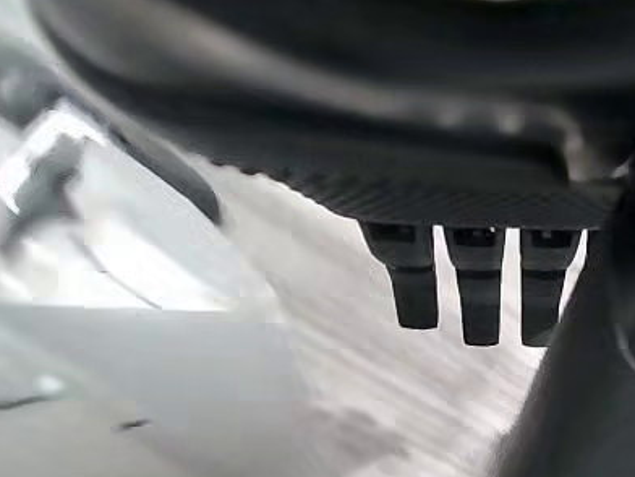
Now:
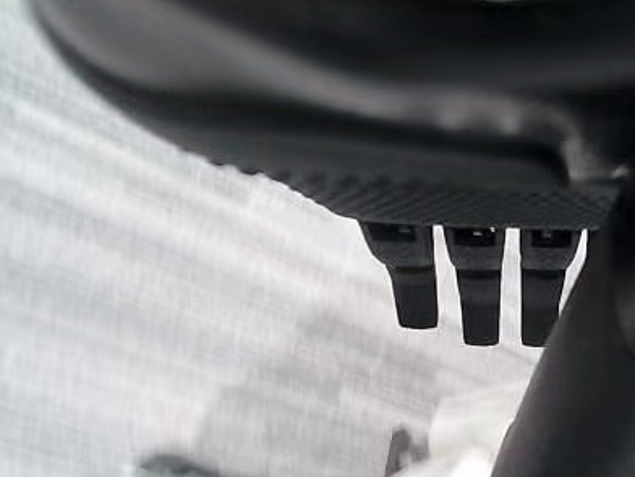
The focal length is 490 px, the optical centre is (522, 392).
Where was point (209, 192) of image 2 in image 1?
hidden
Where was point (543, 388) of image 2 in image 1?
on the gripper
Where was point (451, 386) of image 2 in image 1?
hidden
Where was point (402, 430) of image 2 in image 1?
hidden
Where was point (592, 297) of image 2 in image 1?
on the gripper
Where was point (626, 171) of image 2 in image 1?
on the gripper
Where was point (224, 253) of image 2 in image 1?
hidden
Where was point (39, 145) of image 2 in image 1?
hidden
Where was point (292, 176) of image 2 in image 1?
on the gripper
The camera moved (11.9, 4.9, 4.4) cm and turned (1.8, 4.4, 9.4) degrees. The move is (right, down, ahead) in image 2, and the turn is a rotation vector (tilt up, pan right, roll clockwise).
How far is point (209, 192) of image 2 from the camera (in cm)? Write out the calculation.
Same point in image 1: hidden, so can't triangulate
Estimated depth ≈ 58.1 cm
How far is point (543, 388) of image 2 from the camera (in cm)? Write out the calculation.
Same point in image 1: it moves with the camera, so can't triangulate
Estimated depth ≈ 6.2 cm
